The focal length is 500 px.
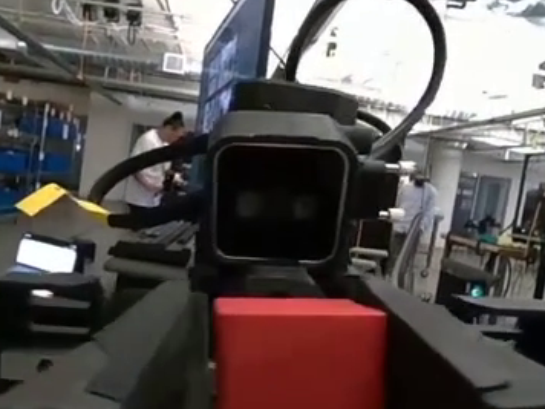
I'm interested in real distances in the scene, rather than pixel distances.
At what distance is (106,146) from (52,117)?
670mm

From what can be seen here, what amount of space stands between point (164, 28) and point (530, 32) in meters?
3.37

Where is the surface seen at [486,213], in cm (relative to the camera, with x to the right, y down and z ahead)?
(210.1, 9.5, 514.9)

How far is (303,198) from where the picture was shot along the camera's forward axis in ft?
0.53

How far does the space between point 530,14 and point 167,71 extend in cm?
328.5

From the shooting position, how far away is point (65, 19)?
15.678ft

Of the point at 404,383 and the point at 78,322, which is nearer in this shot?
the point at 404,383

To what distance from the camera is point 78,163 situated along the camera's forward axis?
524.1cm

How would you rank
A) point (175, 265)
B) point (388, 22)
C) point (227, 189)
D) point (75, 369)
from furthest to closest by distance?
point (388, 22)
point (175, 265)
point (227, 189)
point (75, 369)

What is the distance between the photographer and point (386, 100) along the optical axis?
4.86 meters

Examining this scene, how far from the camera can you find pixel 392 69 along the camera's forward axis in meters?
4.78

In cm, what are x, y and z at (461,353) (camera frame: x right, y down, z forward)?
(2.7, 2.1, 7.3)

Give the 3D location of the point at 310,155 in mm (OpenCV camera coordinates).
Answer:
(11, -15, 156)

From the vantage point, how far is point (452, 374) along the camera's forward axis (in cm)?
7.1

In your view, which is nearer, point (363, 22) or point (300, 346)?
point (300, 346)

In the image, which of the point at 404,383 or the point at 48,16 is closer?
the point at 404,383

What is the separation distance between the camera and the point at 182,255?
880 millimetres

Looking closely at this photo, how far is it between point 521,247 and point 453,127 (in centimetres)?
128.5

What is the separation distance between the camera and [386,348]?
9.0cm

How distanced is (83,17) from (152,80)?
91.5cm

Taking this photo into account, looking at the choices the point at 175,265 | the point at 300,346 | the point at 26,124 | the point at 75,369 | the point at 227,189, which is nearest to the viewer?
the point at 75,369

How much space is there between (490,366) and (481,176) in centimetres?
549.1

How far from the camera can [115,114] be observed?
17.229 feet
